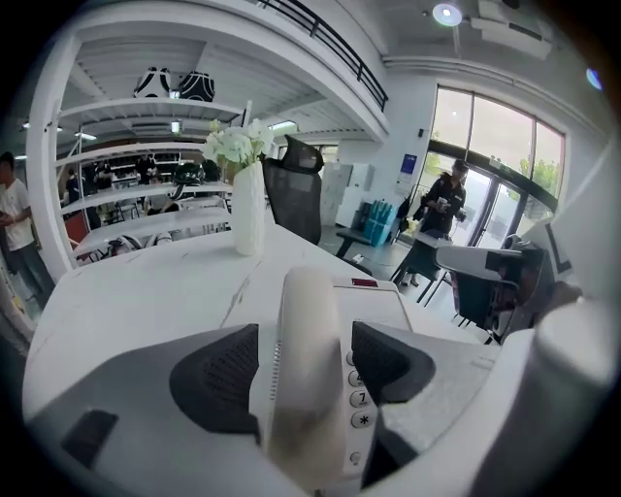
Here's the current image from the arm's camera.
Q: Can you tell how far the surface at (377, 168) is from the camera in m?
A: 3.2 metres.
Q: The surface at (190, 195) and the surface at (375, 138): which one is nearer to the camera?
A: The surface at (190, 195).
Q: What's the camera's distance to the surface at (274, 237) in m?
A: 0.4 metres.
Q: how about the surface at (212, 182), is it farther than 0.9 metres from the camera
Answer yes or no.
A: Yes.
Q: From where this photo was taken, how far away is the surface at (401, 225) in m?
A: 3.1 metres.
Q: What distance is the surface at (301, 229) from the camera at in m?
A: 0.8 metres.
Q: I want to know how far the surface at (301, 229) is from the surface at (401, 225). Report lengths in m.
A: 3.2 metres.
